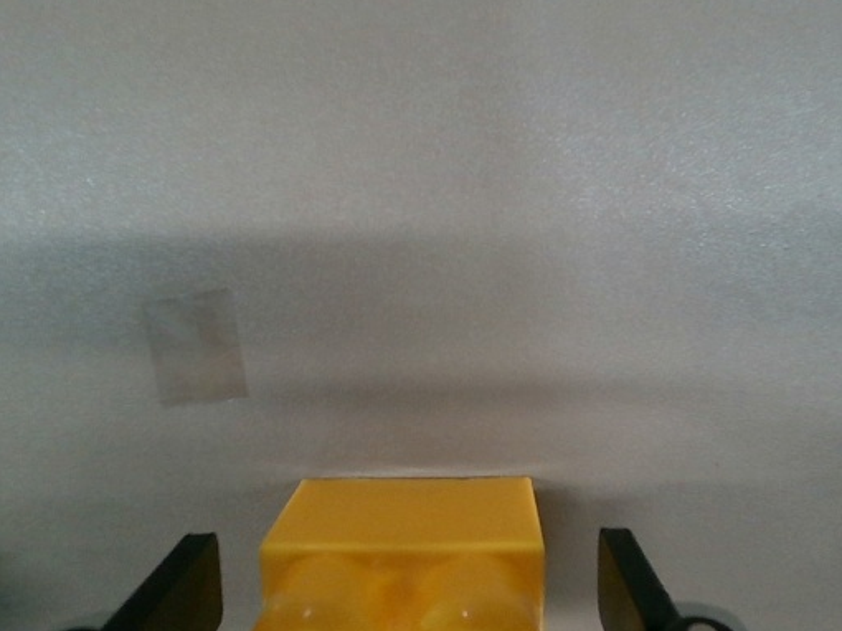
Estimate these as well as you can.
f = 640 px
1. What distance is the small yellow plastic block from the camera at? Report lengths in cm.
14.0 cm.
